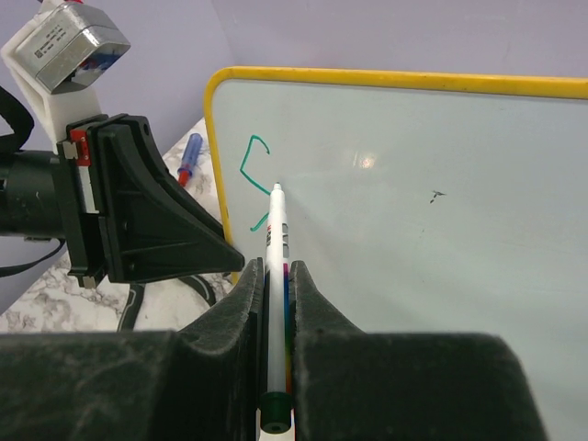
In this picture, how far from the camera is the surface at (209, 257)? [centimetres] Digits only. 24.7
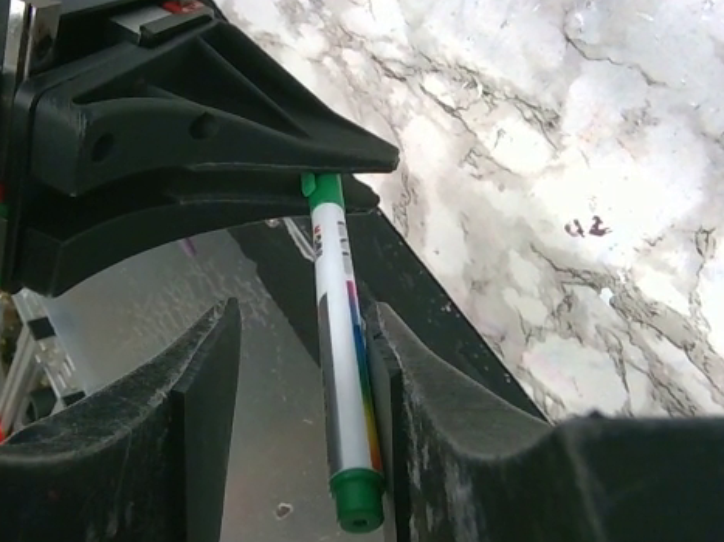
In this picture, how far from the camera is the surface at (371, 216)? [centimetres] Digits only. 39.3
